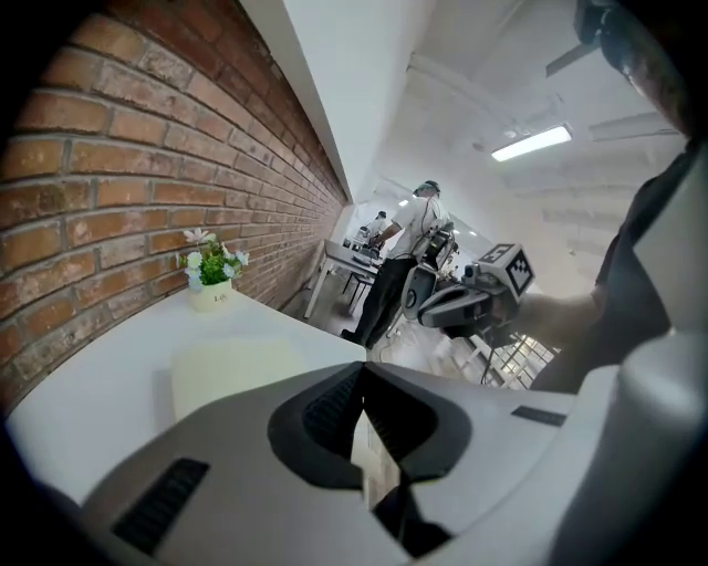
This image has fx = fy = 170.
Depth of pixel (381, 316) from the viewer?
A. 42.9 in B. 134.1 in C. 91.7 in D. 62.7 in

D. 62.7 in

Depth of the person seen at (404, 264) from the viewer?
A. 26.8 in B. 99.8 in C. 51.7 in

C. 51.7 in

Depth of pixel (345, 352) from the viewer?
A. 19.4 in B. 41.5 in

A. 19.4 in

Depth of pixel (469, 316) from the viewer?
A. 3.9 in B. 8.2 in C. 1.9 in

B. 8.2 in

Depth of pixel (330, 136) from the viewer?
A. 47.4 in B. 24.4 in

B. 24.4 in

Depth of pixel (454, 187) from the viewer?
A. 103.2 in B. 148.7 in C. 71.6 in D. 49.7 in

A. 103.2 in

